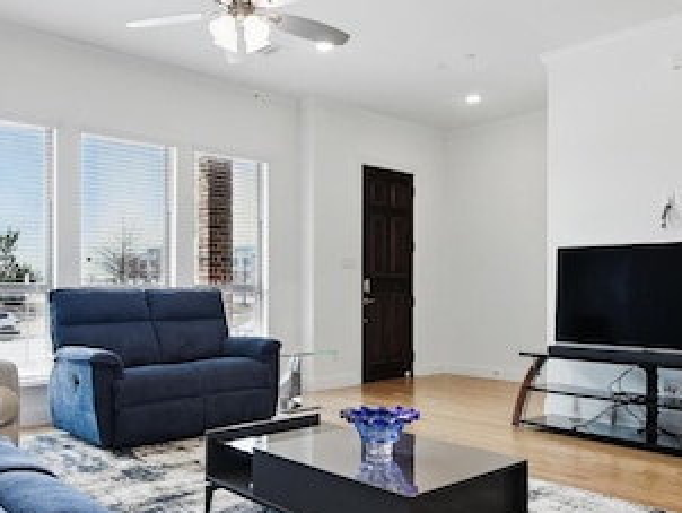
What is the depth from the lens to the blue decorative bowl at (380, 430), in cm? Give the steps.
Opposite edges: (339, 414), (420, 414)
Physical span parallel to the image plane ≈ 31.4 cm
Apparent span = 420 − 339 = 81 px
Focal length ≈ 650 px
Depth = focal length × physical span / apparent span = 650 × 31.4 / 81 = 252.0 cm
